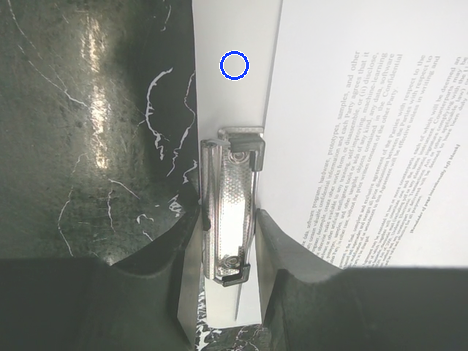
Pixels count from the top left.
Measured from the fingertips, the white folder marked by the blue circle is 2.9 inches away.
